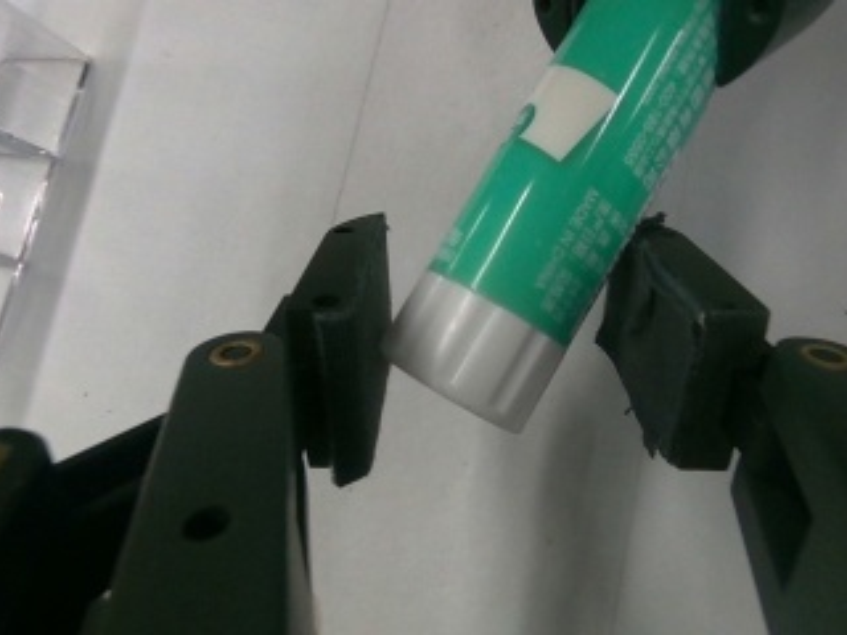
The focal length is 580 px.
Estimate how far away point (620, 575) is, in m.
0.121
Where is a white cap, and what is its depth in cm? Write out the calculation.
Position in the image: (461, 345)
Edges: (401, 310), (541, 390)
Span in the image = sqrt((541 - 401)^2 + (390 - 310)^2) = 161 px
True span ≈ 2.4 cm
Depth = focal length * true span / span in the image = 580 * 2.4 / 161 = 8.6 cm
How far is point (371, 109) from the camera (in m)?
0.168
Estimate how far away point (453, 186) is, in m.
0.153
